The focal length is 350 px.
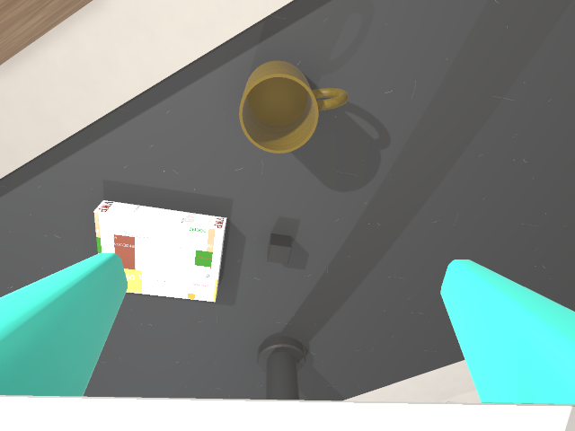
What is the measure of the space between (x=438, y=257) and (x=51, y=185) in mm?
572

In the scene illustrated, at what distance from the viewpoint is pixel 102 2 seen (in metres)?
0.965

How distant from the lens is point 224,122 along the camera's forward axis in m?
0.439

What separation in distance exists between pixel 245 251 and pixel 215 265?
53 millimetres

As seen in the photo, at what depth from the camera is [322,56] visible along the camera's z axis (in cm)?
40.5

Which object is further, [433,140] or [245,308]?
[245,308]

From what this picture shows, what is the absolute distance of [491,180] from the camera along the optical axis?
1.624 feet

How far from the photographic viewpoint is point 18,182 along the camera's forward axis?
0.469 meters

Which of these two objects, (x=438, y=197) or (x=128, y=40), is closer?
(x=438, y=197)

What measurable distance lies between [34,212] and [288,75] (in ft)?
1.341

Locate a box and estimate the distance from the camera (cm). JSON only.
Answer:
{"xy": [163, 249], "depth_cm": 49.4}

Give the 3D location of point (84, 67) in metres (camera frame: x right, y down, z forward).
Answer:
(-0.599, -0.437, 1.046)

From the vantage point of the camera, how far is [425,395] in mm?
1959

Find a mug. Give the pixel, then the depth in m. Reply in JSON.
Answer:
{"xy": [283, 107], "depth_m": 0.428}

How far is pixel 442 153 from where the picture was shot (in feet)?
1.547

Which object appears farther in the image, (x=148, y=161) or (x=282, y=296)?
(x=282, y=296)

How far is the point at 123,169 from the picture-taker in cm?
46.5

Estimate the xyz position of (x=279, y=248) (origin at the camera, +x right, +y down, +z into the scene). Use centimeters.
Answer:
(-1.1, 4.7, 50.2)

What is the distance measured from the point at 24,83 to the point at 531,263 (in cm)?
136.5
